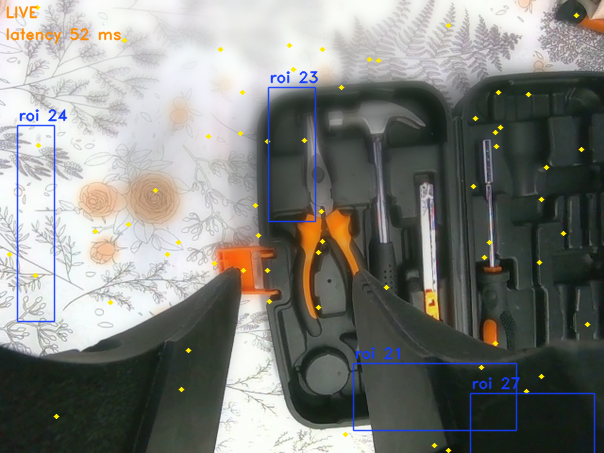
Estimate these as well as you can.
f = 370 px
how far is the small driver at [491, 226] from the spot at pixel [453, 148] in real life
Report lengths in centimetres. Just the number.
7.0
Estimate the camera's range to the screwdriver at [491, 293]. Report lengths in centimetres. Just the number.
28.6
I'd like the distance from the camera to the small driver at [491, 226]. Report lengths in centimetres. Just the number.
28.4
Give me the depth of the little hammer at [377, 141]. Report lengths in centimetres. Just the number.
27.0
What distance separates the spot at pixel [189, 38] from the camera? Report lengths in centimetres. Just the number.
27.0
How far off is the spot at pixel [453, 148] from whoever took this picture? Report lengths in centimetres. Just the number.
26.8
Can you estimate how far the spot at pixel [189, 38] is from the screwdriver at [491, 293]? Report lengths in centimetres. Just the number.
30.2
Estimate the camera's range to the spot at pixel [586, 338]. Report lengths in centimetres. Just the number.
30.2
